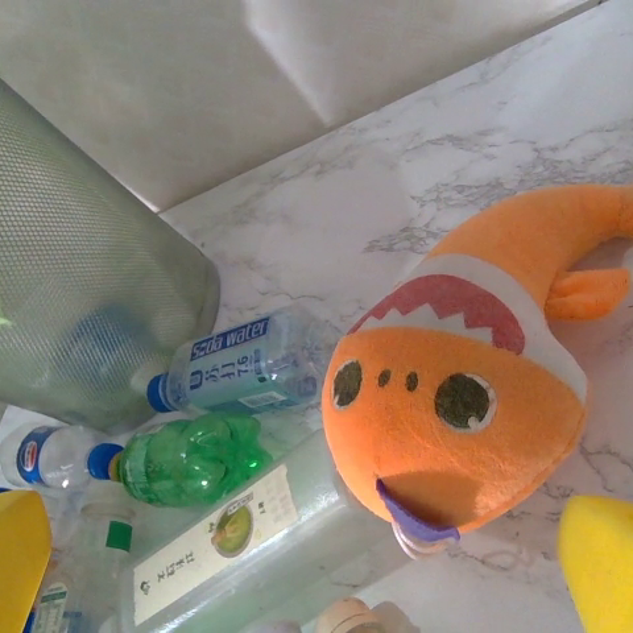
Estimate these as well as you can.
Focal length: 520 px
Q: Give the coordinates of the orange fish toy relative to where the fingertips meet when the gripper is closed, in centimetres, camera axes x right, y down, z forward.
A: (6.0, -0.6, 11.1)
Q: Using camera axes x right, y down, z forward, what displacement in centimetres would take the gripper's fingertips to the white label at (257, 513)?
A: (-2.3, 6.6, 18.0)
